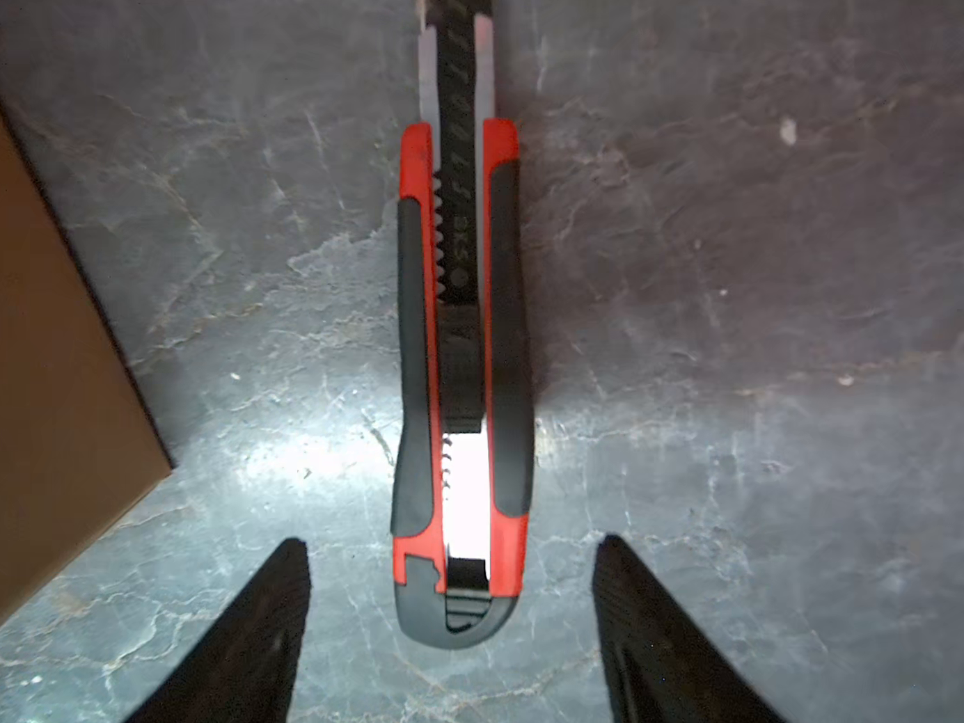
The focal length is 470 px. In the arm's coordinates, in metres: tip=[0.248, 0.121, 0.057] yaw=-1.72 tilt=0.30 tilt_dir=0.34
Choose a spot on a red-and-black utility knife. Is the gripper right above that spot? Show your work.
Red-and-black utility knife: at (464, 455)
Going straight down, the gripper lands at: (458, 469)
Gap right in the picture ≈ 0.001 m
Gap up in the picture ≈ 0.004 m
Picture right, in the arm's axes = (cos(yaw), sin(yaw)) = (cos(-1.72), sin(-1.72)) = (-0.149, -0.989)
Picture up, in the arm's axes = (-sin(yaw), cos(yaw)) = (0.989, -0.149)
Move = gap right * picture right + gap up * picture up = 0.001 * (-0.149, -0.989) + 0.004 * (0.989, -0.149) = (0.004, -0.002) m
Target = tip + move = (0.248, 0.121) + (0.004, -0.002) = (0.252, 0.119) m
Length of the move = sqrt(0.004^2 + (-0.002)^2) = 0.004 m
Lined up (within 0.02 m)? 0.004 < 0.02, so yes
